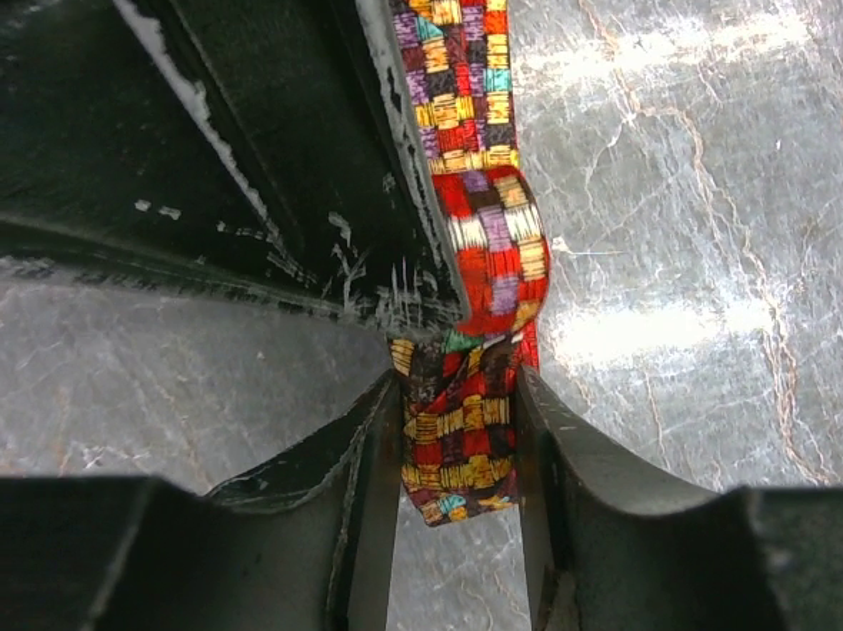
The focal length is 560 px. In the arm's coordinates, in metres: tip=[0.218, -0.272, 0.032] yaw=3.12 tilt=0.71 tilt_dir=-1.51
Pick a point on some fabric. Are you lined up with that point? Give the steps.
Fabric: pixel (449, 12)
Going straight down, the gripper lands at: (459, 380)
Gap right in the picture ≈ -0.003 m
Gap up in the picture ≈ 0.095 m
Picture right, in the arm's axes = (cos(yaw), sin(yaw)) = (cos(3.12), sin(3.12)) = (-1.000, 0.022)
Picture up, in the arm's axes = (-sin(yaw), cos(yaw)) = (-0.022, -1.000)
Move = gap right × picture right + gap up × picture up = -0.003 × (-1.000, 0.022) + 0.095 × (-0.022, -1.000) = (0.001, -0.095) m
New position = tip + move = (0.218, -0.272) + (0.001, -0.095) = (0.219, -0.367) m
Length of the move = √(0.001² + (-0.095)²) = 0.095 m
Lined up (within 0.02 m)? 0.095 ≥ 0.02, so no
